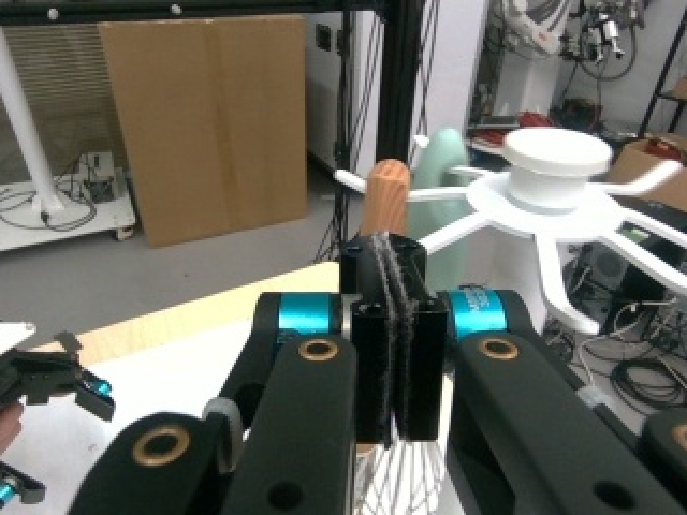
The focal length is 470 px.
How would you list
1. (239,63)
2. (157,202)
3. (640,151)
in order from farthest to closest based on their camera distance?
(640,151) > (157,202) > (239,63)

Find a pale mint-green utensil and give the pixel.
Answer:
(439, 177)

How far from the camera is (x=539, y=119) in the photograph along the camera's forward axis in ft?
9.113

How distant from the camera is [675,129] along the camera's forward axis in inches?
105.78

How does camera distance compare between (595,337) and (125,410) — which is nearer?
(125,410)

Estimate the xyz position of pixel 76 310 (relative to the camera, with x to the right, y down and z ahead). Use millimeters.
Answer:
(-972, 191, 1664)

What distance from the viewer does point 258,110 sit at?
6.230 ft

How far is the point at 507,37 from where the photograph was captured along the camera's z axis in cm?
260.1

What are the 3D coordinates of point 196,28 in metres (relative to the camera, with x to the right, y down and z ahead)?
(-0.526, -0.817, 1.644)

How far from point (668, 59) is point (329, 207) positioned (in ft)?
6.390

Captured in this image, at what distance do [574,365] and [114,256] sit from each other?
1795 millimetres

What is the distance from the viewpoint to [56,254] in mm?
1946

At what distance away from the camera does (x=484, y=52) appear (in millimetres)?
2782

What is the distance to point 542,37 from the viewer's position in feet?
7.907

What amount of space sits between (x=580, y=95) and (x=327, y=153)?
1.847m

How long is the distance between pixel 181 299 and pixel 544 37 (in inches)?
86.20

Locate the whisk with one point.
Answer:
[387, 198]

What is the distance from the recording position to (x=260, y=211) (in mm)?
2145

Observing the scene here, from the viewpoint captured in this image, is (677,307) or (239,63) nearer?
(677,307)
